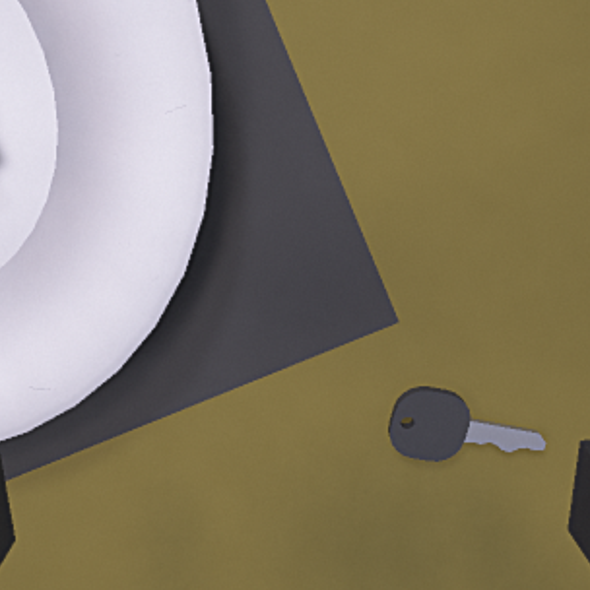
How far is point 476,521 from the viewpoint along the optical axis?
196mm

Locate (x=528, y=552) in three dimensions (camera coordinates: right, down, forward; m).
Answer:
(0.076, 0.083, 0.200)

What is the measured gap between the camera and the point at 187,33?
0.451 feet

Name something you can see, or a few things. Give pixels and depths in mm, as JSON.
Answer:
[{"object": "key", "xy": [449, 427], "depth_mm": 182}, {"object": "plate", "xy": [39, 55], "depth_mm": 148}]

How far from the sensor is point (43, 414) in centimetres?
16.7

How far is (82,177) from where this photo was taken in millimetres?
154

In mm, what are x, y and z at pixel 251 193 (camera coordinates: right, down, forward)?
(-12, -27, 163)

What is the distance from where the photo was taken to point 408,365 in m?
0.180

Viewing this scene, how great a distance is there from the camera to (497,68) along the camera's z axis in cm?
15.4

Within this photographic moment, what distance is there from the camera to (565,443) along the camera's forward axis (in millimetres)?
188

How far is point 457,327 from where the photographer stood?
0.176 m
